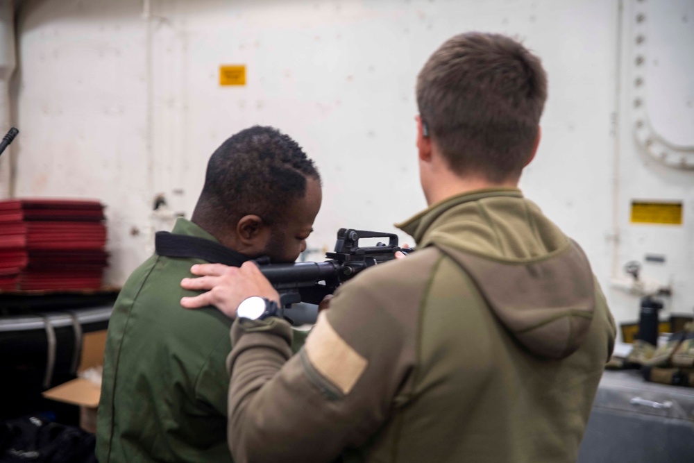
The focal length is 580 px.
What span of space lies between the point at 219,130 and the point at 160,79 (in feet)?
1.65

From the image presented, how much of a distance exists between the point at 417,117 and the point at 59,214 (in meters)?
3.08

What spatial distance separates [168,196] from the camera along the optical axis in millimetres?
3447

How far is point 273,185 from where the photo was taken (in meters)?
1.23

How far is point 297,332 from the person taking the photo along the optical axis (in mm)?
1184

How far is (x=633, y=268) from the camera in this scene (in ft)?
8.21

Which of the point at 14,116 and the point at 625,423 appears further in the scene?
the point at 14,116

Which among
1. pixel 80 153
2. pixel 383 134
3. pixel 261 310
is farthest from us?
pixel 80 153

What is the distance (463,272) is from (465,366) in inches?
4.8

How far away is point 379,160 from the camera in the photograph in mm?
2982

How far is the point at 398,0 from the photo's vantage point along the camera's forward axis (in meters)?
2.89

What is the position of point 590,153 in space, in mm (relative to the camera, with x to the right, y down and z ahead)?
(1081, -345, 2588)

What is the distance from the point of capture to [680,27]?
2.41 m

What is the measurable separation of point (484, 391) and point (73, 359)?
292cm

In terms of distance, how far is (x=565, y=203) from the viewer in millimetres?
2645

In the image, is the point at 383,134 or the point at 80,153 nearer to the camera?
the point at 383,134

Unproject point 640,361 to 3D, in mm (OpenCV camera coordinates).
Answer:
(1120, 496, 2225)

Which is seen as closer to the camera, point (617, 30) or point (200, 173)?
point (617, 30)

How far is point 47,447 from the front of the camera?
2.27 meters

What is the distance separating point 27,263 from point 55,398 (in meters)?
0.79

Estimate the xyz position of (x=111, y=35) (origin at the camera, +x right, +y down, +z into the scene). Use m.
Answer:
(-1.43, -1.18, 3.52)

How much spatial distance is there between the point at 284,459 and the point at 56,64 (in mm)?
3627

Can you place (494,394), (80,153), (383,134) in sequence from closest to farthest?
(494,394)
(383,134)
(80,153)
